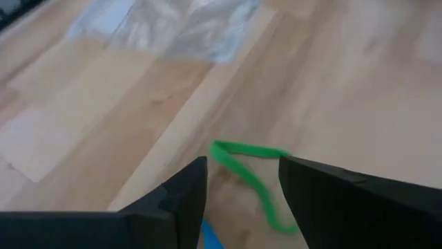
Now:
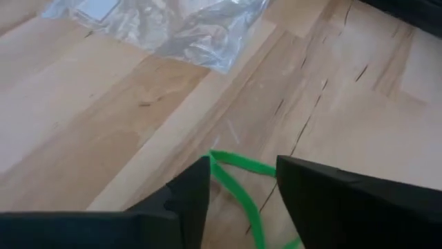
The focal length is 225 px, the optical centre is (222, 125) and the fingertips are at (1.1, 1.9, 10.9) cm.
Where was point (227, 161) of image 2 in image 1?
[234, 151]
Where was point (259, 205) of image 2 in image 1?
[271, 185]
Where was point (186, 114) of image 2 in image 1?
[195, 106]
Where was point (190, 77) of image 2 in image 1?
[197, 72]
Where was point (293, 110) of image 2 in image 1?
[299, 90]
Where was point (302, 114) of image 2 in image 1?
[308, 92]
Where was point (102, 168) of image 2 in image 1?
[125, 162]
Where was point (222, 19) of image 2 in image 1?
[223, 13]
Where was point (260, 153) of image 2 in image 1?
[268, 136]
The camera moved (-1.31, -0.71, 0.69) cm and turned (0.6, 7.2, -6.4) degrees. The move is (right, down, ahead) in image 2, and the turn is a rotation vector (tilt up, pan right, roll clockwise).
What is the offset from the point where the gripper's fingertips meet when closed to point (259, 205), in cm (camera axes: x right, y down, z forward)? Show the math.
In image 1: (271, 185)
Lens distortion: small
Corrected for the turn = (271, 185) rotated by (-0.6, -7.2, 6.4) degrees = (235, 190)
Parallax in x = 235 - 259 = -24 px
Pixels from centre = 235 - 222 = 13 px
Depth = (focal length * move right - pixels from centre * move ahead) / parallax = (225 * (-1.31) - 13 * 0.69) / (-24) = (-294.75 - 8.97) / (-24) = -303.72 / (-24) = 12.7 cm
Right of the camera = (x - centre x) * depth / focal length = (259 - 222) * 12.7 / 225 = 2.1 cm
Down from the camera = (y - centre y) * depth / focal length = (205 - 125) * 12.7 / 225 = 4.5 cm
Offset = (right, down, depth) - fingertips = (2.1, 4.5, 12.7) - (1.1, 1.9, 10.9) = (1.0, 2.6, 1.8) cm
Between the fingers? no
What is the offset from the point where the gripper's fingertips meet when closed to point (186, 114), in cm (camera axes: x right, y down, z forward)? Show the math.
In image 1: (195, 106)
Lens distortion: small
Corrected for the turn = (195, 106) rotated by (-0.6, -7.2, 6.4) degrees = (168, 103)
Parallax in x = 168 - 186 = -18 px
Pixels from centre = 168 - 222 = -54 px
Depth = (focal length * move right - pixels from centre * move ahead) / parallax = (225 * (-1.31) - (-54) * 0.69) / (-18) = (-294.75 - (-37.26)) / (-18) = -257.49 / (-18) = 14.3 cm
Right of the camera = (x - centre x) * depth / focal length = (186 - 222) * 14.3 / 225 = -2.3 cm
Down from the camera = (y - centre y) * depth / focal length = (114 - 125) * 14.3 / 225 = -0.7 cm
Offset = (right, down, depth) - fingertips = (-2.3, -0.7, 14.3) - (1.1, 1.9, 10.9) = (-3.4, -2.6, 3.4) cm
Between the fingers? no
